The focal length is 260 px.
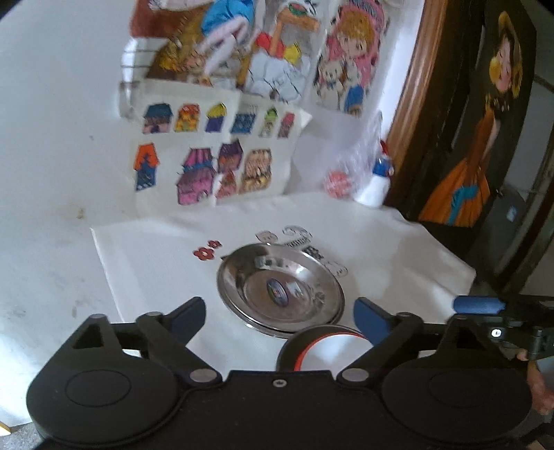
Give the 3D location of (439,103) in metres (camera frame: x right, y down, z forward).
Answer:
(0.567, -0.483, 0.698)

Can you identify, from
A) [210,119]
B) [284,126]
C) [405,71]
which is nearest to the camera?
[210,119]

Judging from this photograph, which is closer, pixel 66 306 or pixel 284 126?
pixel 66 306

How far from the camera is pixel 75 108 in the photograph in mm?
233

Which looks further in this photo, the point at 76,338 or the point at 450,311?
the point at 450,311

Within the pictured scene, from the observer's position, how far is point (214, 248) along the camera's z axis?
397 mm

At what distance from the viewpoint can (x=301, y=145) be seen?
593 millimetres

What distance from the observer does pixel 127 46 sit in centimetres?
23.2

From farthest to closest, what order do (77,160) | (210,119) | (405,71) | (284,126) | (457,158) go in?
(457,158), (405,71), (284,126), (210,119), (77,160)

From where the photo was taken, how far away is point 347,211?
0.65 meters

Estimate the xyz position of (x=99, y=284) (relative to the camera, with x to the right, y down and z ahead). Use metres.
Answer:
(-0.282, 0.071, 0.332)

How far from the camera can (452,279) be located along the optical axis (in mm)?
500

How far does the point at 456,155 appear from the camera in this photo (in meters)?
0.87

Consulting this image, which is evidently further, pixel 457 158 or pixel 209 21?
pixel 457 158

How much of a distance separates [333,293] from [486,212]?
149.6 cm

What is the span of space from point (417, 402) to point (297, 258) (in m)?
0.34

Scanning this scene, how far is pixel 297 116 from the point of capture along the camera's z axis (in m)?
0.53

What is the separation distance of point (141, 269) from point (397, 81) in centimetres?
83.9

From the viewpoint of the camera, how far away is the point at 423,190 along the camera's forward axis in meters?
0.93

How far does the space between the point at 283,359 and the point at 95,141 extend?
14.61 inches

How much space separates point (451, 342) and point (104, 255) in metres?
0.39

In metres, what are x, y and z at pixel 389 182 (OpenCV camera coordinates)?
(0.315, -0.164, 0.691)

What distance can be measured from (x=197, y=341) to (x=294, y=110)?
1.577 ft
